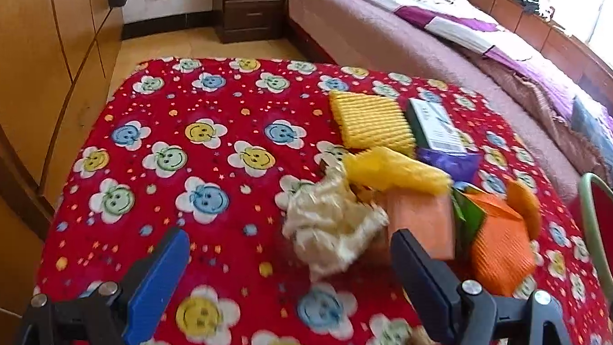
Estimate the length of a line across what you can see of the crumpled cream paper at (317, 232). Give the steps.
Real size ≈ 4.7 cm
Opposite edges: (294, 251), (359, 200)
Size in pixels = √((359 − 294)² + (251 − 200)²) = 83 px
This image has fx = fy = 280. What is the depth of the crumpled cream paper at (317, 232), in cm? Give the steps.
Distance from the camera = focal length × real size ÷ size in pixels = 280 × 4.7 ÷ 83 = 15.9 cm
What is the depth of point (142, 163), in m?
0.210
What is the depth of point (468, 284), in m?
0.066
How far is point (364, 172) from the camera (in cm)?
16.0
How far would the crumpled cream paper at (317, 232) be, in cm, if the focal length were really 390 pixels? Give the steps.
Distance from the camera = focal length × real size ÷ size in pixels = 390 × 4.7 ÷ 83 = 22.1 cm
